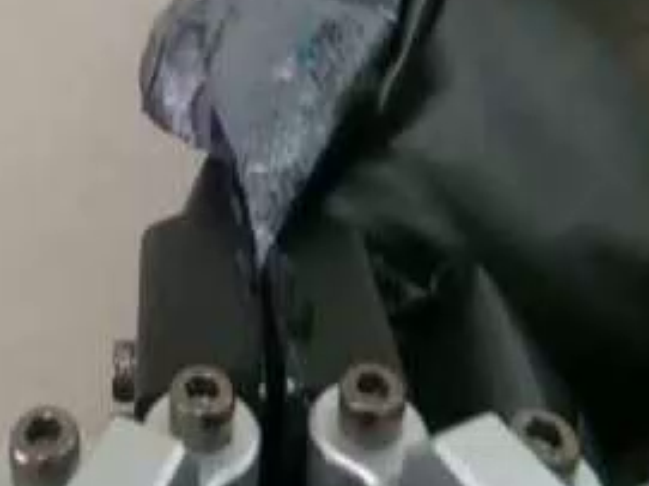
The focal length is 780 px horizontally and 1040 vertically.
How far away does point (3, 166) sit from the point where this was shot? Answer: 11.0 in
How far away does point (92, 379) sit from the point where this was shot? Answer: 12.0 in
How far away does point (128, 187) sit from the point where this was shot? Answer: 12.3 in
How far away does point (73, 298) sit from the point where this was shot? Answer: 11.8 in
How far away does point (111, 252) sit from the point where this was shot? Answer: 12.1 in
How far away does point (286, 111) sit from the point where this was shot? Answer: 4.8 in
